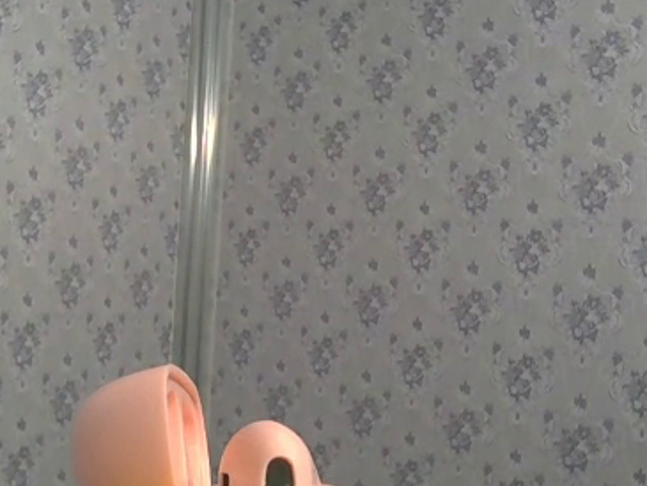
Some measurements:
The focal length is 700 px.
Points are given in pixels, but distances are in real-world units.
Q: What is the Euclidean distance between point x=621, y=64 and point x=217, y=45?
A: 49.0 cm.
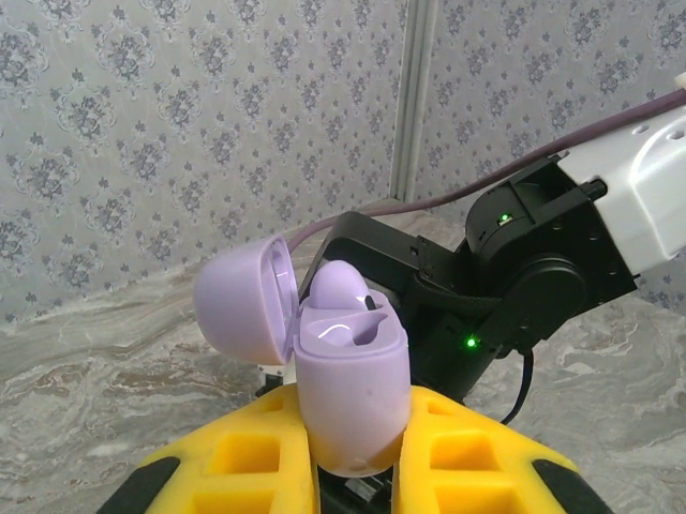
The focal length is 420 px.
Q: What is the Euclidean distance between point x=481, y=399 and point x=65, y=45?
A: 60.2 cm.
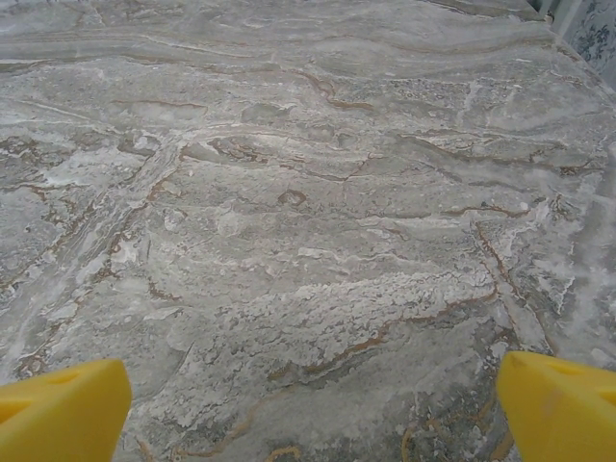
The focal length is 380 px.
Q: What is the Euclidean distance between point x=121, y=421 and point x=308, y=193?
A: 14.0 cm.
